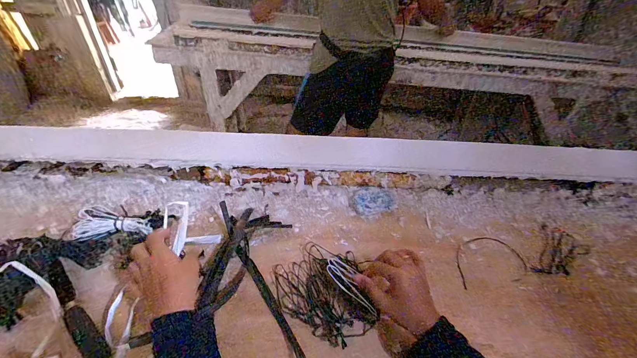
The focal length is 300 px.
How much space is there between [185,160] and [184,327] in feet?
1.163

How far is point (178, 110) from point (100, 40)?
661 mm

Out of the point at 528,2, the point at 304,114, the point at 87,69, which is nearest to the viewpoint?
the point at 304,114

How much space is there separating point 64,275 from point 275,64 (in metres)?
1.153

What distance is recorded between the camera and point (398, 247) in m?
0.569

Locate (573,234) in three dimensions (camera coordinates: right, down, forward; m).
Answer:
(0.535, 0.117, 0.631)

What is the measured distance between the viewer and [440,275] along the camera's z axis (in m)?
0.527

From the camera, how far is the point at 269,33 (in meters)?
1.399

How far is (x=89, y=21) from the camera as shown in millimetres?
2023

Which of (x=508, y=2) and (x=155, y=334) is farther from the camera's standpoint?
(x=508, y=2)

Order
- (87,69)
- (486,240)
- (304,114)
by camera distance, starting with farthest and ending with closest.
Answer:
1. (87,69)
2. (304,114)
3. (486,240)

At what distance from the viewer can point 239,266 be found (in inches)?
19.93

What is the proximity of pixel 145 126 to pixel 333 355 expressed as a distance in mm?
2307

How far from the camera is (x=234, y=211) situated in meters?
0.603

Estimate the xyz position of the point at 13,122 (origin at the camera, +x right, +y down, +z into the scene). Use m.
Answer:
(-2.110, -0.394, 2.084)

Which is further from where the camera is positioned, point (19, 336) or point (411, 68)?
point (411, 68)

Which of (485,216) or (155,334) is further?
(485,216)

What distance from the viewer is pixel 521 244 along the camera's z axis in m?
0.601

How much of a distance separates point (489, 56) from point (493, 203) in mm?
1191

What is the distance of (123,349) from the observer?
39.9cm

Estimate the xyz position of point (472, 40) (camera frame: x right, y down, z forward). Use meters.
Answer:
(0.865, -0.778, 1.691)

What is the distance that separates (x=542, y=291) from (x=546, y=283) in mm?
29

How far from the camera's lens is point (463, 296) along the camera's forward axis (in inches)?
19.72
